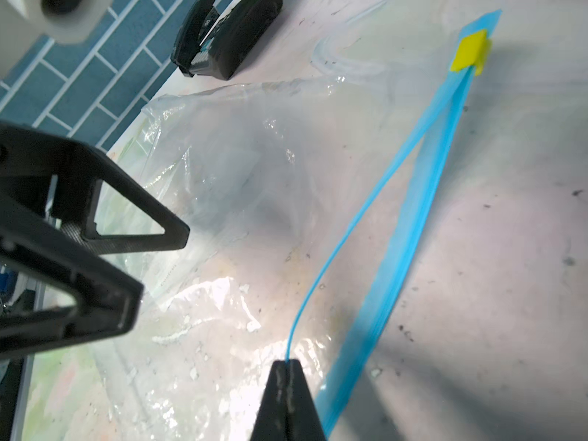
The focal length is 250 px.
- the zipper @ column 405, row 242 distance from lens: 121 millimeters
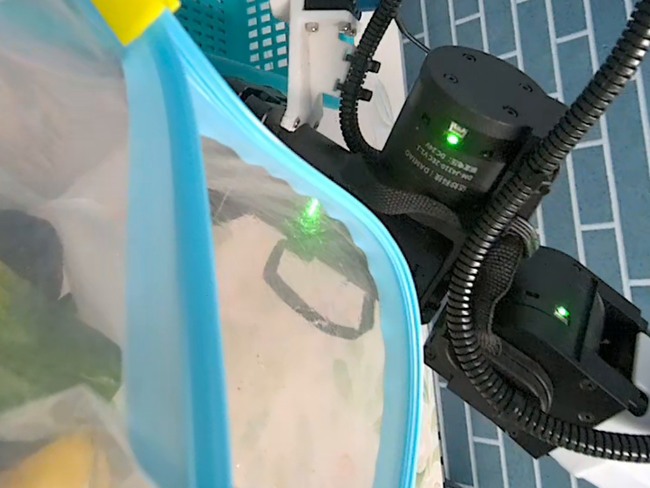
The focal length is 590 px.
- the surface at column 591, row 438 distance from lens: 270 millimeters
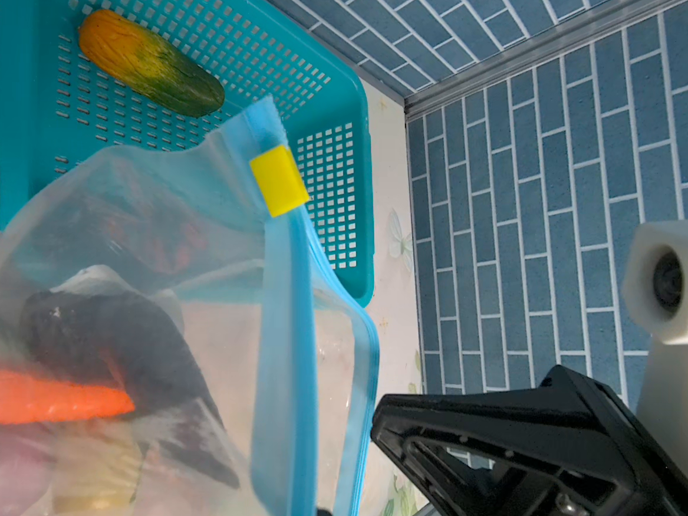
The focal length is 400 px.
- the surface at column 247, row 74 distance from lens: 428 millimeters
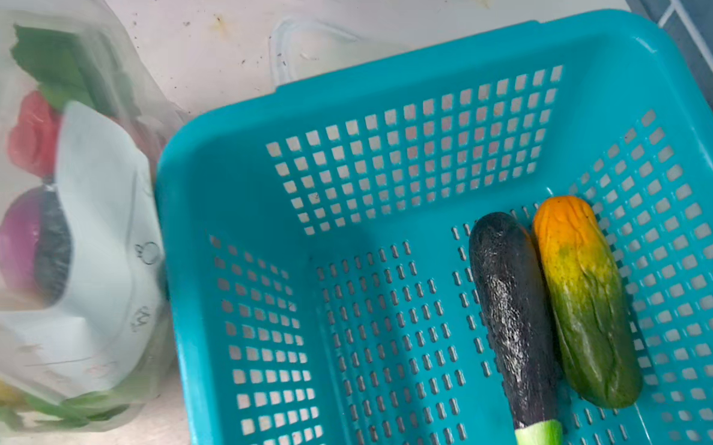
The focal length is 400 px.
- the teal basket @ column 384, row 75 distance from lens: 216 millimeters
